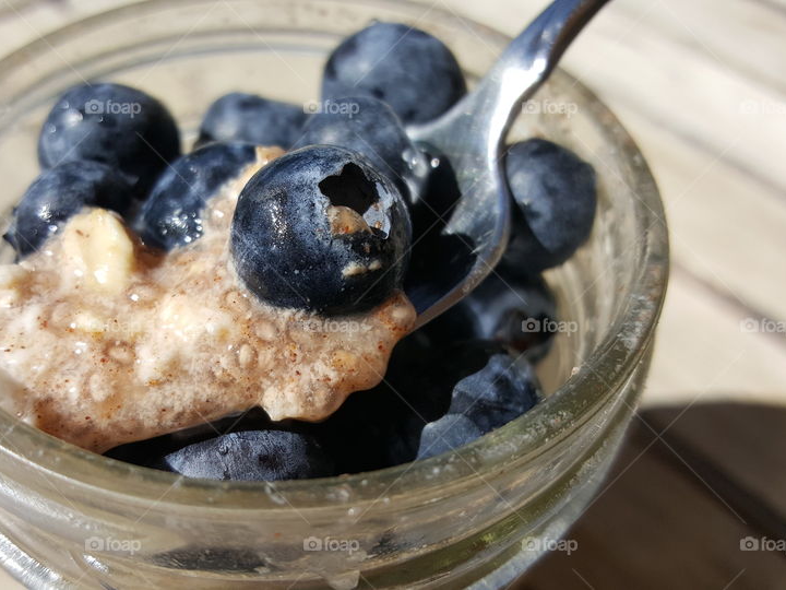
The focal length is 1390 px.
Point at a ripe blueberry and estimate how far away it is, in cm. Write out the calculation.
Pixel: (320, 233)
Opposite edges: (235, 217), (407, 246)
Span in the image = √((407 - 235)² + (246 - 217)²) = 174 px
True span ≈ 1.6 cm
Distance = focal length × true span / span in the image = 1390 × 1.6 / 174 = 12.8 cm
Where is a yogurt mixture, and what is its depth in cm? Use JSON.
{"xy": [156, 335], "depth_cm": 13.0}
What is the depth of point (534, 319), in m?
0.155
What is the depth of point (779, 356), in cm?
17.7
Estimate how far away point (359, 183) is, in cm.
12.9
